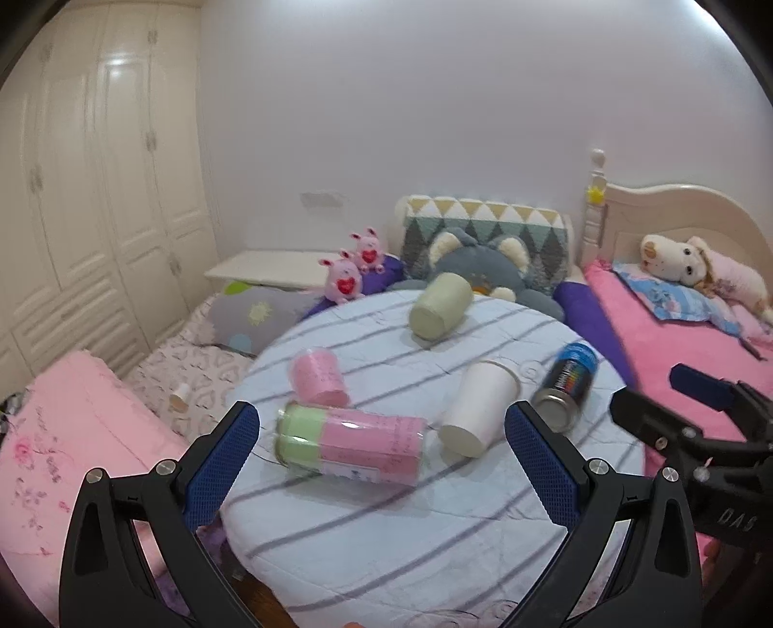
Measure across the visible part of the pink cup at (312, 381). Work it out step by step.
Physical size ≈ 5.6 cm
Opposite edges: (294, 388), (340, 373)
Size in the image = sqrt((340 - 294)^2 + (388 - 373)^2) = 48 px
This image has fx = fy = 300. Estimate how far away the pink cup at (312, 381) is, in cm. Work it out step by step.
Depth = focal length * physical size / size in the image = 300 * 5.6 / 48 = 35.0 cm
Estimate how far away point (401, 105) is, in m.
1.063
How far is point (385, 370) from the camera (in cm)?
40.3
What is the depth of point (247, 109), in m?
1.286
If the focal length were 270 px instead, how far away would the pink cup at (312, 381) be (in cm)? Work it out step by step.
Depth = focal length * physical size / size in the image = 270 * 5.6 / 48 = 31.5 cm
